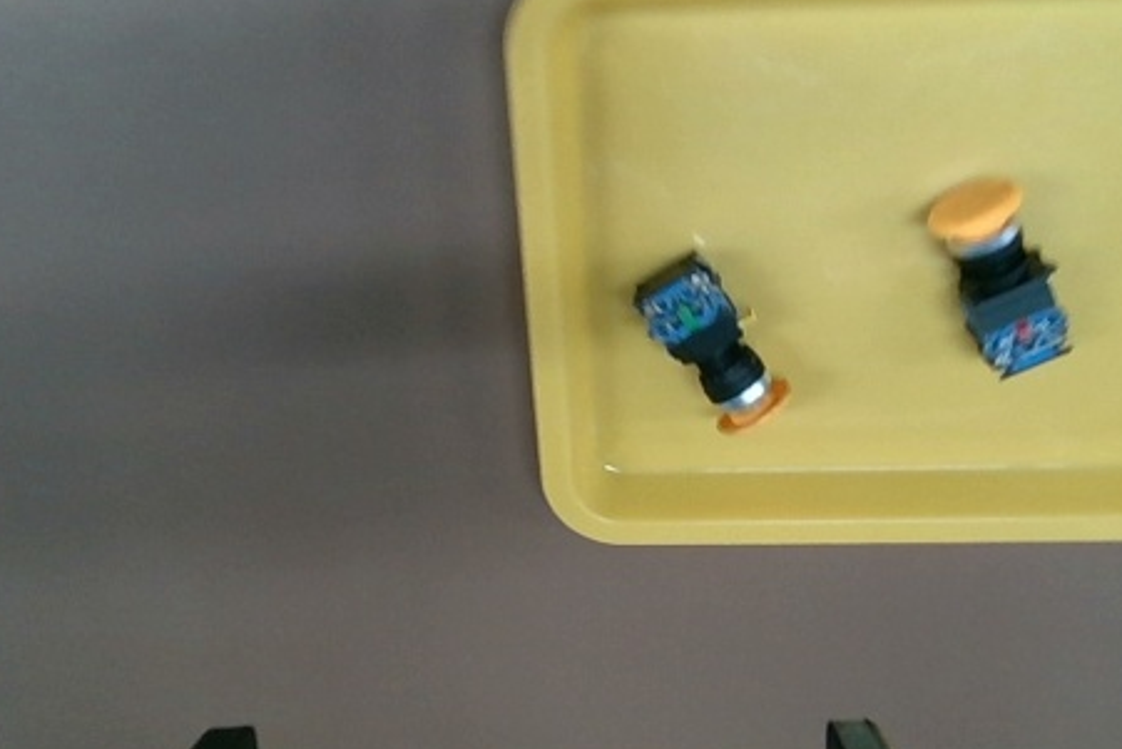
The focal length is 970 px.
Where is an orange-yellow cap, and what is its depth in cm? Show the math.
Position in the image: (976, 210)
Endpoints: (931, 210), (1018, 210)
Apparent span = 1018 − 931 = 87 px
Physical span ≈ 3.6 cm
Distance = focal length × physical span ÷ apparent span = 970 × 3.6 ÷ 87 = 40.1 cm
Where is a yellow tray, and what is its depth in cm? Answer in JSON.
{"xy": [765, 110], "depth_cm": 40.0}
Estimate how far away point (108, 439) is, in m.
0.486
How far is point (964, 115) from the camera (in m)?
0.396
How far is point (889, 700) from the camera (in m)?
0.535
